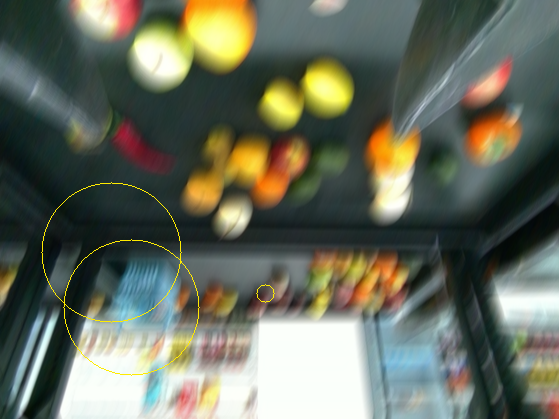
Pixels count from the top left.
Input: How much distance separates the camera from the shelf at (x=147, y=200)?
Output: 90.6 centimeters, roughly.
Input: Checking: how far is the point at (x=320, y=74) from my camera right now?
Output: It's 54.7 centimeters away.
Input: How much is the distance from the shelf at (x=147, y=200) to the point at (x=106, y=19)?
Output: They're about 53.4 centimeters apart.
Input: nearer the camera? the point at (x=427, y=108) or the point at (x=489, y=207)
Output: That would be the point at (x=427, y=108).
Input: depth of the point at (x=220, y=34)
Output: I'd estimate 44.1 centimeters.
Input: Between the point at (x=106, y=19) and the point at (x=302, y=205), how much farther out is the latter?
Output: 49.3 centimeters more distance.
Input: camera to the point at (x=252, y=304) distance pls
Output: I'd say 152.9 centimeters.
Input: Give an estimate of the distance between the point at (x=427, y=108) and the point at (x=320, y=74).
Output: Best guess: 50.0 centimeters.
